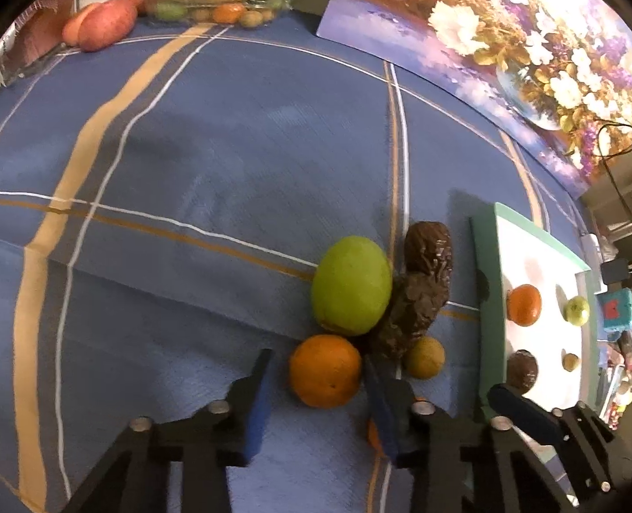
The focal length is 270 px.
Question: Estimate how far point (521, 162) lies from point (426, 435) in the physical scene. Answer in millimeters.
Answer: The distance separating point (426, 435) and point (521, 162) is roughly 407 mm.

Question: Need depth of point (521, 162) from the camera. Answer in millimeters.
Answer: From the viewpoint of this photo, point (521, 162) is 294 mm away.

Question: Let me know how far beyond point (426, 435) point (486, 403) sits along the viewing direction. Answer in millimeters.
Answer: Point (486, 403) is farther from the camera than point (426, 435) by 80 mm.

